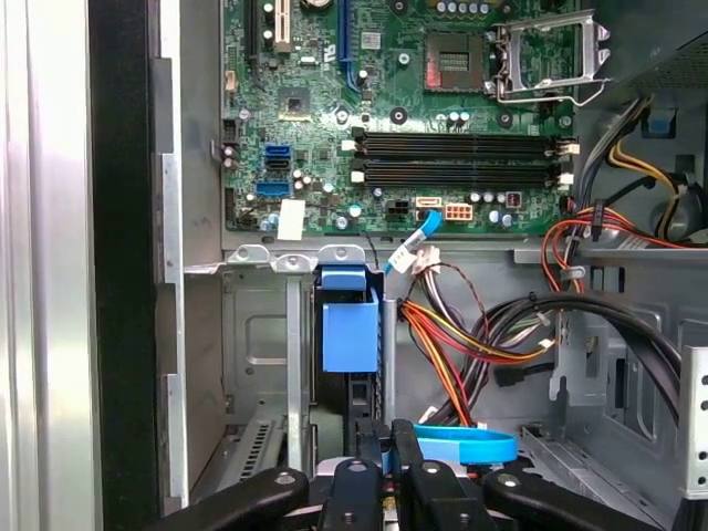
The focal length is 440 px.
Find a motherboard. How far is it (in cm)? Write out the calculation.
Position in the image: (365, 113)
Opposite edges: (222, 117), (573, 117)
Apparent size = 573 − 222 = 351 px
True size ≈ 24.7 cm
Depth = focal length × true size / apparent size = 440 × 24.7 / 351 = 31.0 cm
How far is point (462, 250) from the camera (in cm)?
32.2
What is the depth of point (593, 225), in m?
0.273
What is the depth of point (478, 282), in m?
0.324
